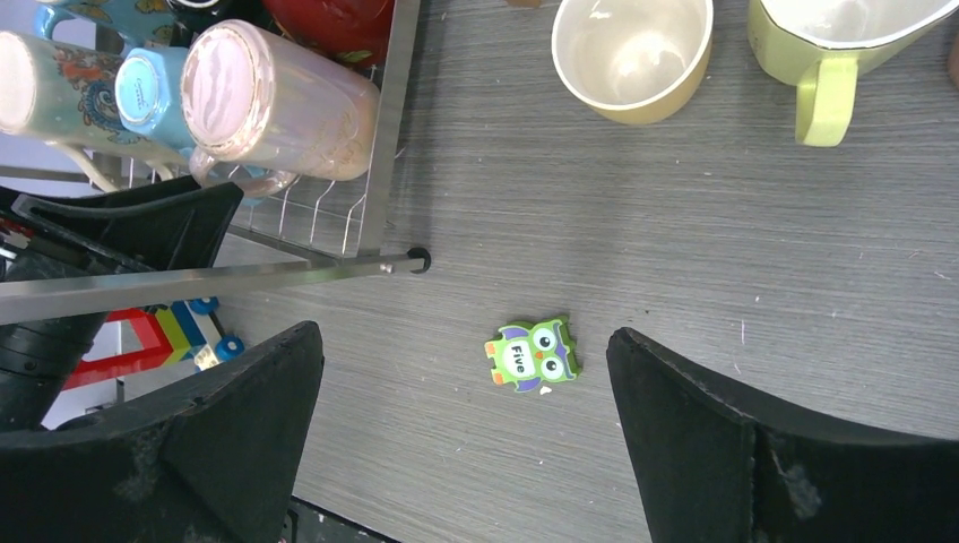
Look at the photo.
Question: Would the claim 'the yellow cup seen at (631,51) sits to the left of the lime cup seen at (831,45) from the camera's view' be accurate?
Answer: yes

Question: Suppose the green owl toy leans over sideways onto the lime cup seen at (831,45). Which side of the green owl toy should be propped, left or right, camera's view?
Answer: right

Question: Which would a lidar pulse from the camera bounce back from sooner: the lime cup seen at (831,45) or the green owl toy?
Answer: the lime cup

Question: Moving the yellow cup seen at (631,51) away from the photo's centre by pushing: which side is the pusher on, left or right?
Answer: left

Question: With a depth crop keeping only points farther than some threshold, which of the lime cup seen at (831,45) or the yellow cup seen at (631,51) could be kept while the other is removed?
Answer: the yellow cup

